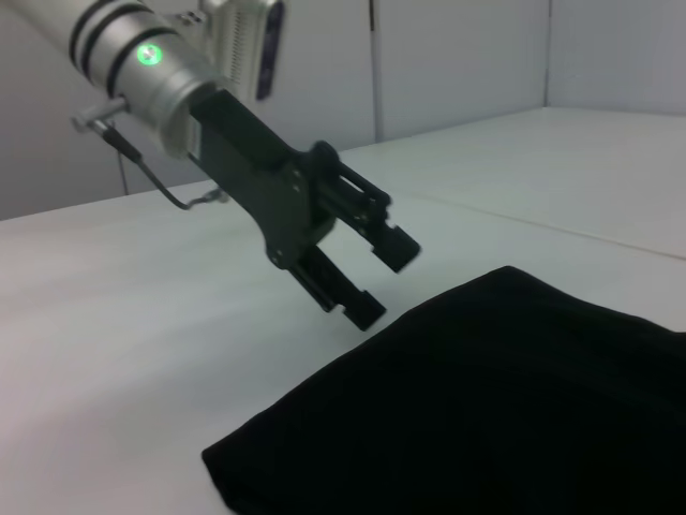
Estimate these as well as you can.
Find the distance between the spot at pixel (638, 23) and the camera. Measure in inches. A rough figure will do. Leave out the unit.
43

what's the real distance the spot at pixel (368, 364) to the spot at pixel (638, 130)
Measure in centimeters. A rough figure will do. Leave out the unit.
82

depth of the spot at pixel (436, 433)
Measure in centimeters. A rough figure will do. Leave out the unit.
30

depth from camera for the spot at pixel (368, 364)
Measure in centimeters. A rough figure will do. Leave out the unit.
36

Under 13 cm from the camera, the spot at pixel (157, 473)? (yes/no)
No.

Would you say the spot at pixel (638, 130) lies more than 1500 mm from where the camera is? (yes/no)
No.

